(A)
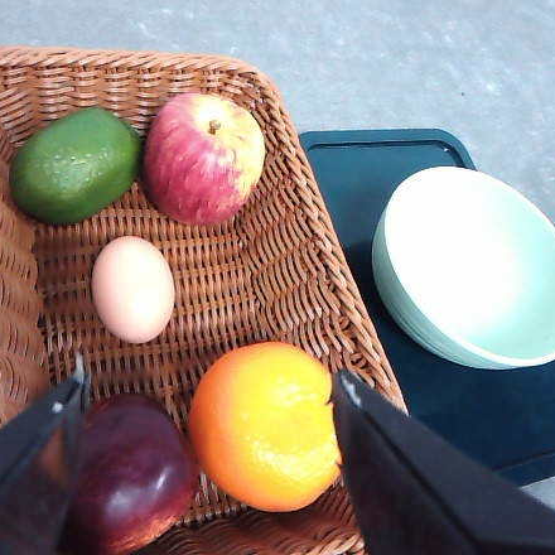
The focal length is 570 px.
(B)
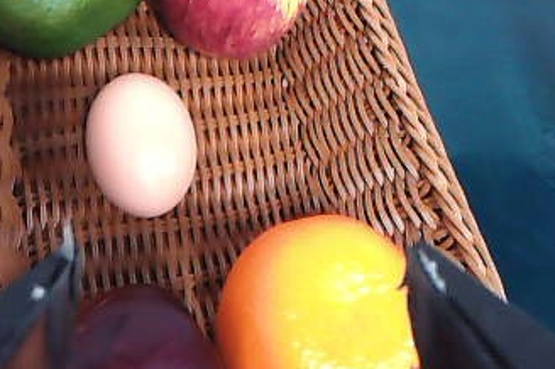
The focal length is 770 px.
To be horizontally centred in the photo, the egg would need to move right.
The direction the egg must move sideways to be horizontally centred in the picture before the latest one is right.
